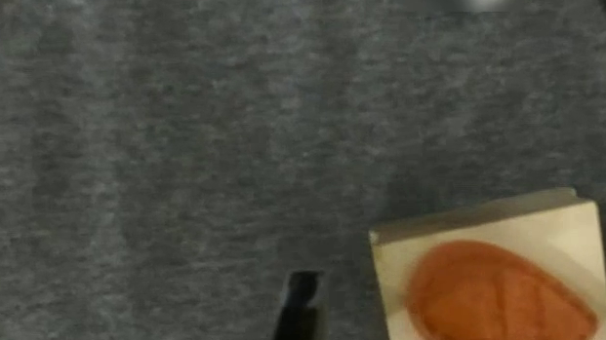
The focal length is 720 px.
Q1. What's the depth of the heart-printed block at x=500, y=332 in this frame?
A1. roughly 0.155 meters

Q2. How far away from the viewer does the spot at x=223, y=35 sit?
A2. roughly 0.169 meters

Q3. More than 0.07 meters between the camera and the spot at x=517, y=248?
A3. yes

